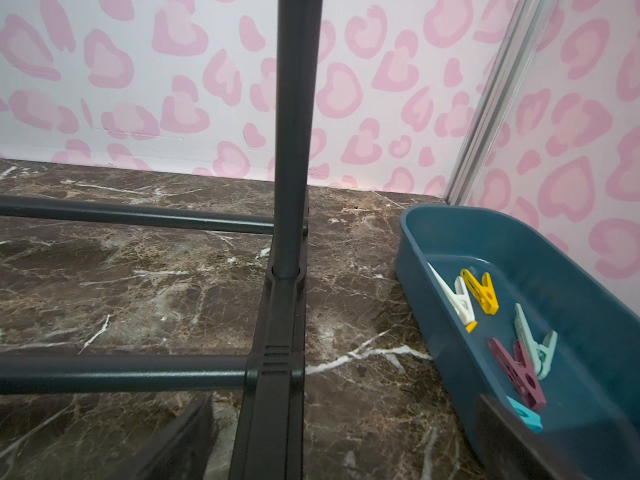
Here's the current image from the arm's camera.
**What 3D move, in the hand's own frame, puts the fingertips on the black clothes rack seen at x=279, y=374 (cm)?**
It's 4.0 centimetres to the left, 5.1 centimetres down and 4.8 centimetres forward in the gripper's frame.

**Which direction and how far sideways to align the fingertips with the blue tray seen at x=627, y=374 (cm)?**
My estimate is 22.3 centimetres to the right.

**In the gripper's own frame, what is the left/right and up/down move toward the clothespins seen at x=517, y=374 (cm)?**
To center the clothespins seen at x=517, y=374 on the tool axis, the gripper moves 14.0 centimetres to the right and 9.9 centimetres down.

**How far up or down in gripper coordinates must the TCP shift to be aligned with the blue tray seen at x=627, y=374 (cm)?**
The TCP, moving up or down in the gripper frame to center on the blue tray seen at x=627, y=374, needs to go 9.4 centimetres down.

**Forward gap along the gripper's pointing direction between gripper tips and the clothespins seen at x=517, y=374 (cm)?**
8.8 centimetres from the fingertips.

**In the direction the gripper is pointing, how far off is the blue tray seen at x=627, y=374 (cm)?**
8.5 centimetres more.

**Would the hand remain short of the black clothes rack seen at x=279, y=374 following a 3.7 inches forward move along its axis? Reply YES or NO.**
NO

